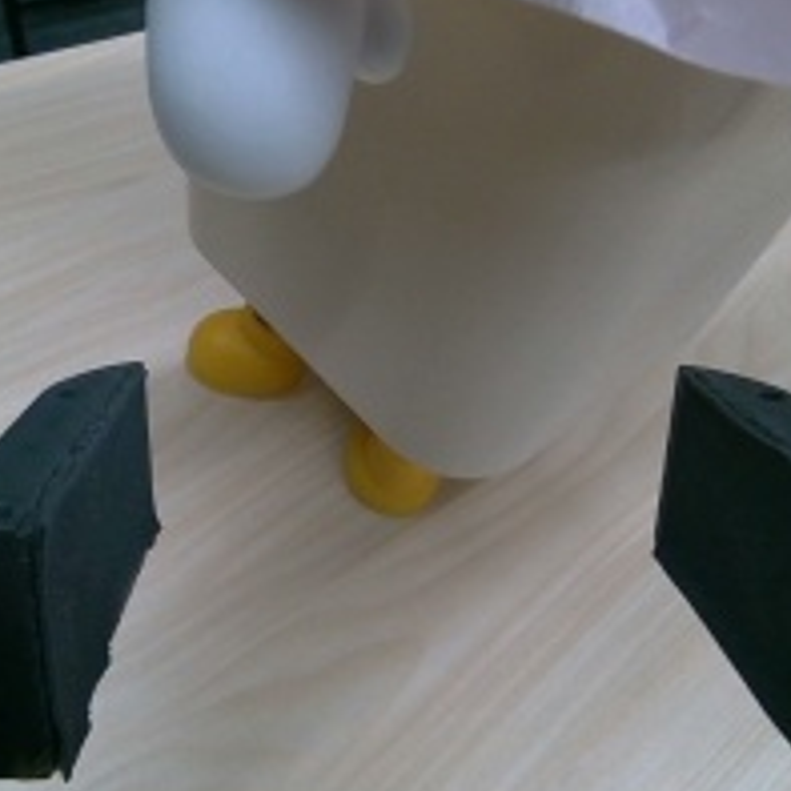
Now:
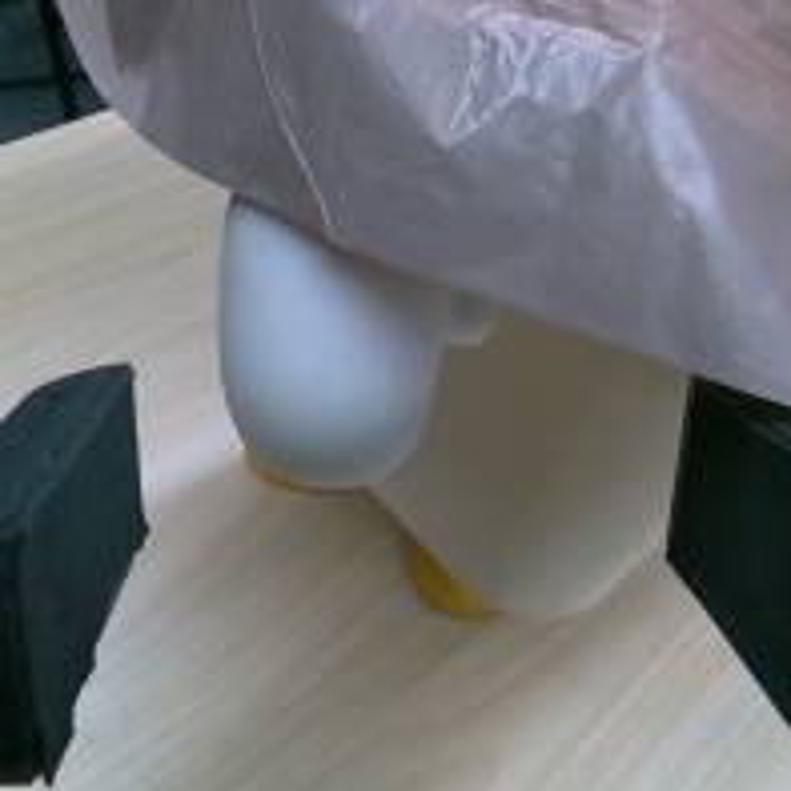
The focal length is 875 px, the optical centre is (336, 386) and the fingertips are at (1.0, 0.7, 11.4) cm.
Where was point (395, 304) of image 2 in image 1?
out of view
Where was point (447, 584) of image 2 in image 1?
[380, 479]
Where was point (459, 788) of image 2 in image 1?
[385, 668]
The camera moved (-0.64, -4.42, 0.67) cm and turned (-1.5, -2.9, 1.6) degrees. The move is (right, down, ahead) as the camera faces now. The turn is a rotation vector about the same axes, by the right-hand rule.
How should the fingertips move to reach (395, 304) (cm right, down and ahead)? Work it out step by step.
Same point in image 1: out of view, so can't triangulate
Estimated depth ≈ 11.0 cm
Right of the camera = (x − centre x) × depth ÷ focal length = (395 − 336) × 11.0 ÷ 875 = 0.7 cm
Down from the camera = (y − centre y) × depth ÷ focal length = (304 − 386) × 11.0 ÷ 875 = -1.0 cm
Offset = (right, down, depth) − fingertips = (0.7, -1.0, 11.0) − (1.0, 0.7, 11.4) = (-0.3, -1.7, -0.4) cm
Between the fingers? maybe
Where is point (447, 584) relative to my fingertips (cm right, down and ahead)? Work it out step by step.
Same point in image 1: (380, 479)
Lens distortion: small
Corrected for the turn = (380, 479) rotated by (1.5, 2.9, -1.6) degrees = (427, 454)
Shift in y = 454 − 584 = -130 px
Pixels from centre = 454 − 386 = 68 px
Depth = (focal length × move down − pixels from centre × move ahead) ÷ shift = (875 × (-4.42) − 68 × 0.67) ÷ (-130) = (-3867.5 − 45.56) ÷ (-130) = -3913.06 ÷ (-130) = 30.1 cm
Right of the camera = (x − centre x) × depth ÷ focal length = (447 − 336) × 30.1 ÷ 875 = 3.8 cm
Down from the camera = (y − centre y) × depth ÷ focal length = (584 − 386) × 30.1 ÷ 875 = 6.8 cm
Offset = (right, down, depth) − fingertips = (3.8, 6.8, 30.1) − (1.0, 0.7, 11.4) = (2.8, 6.1, 18.7) cm
Between the fingers? no
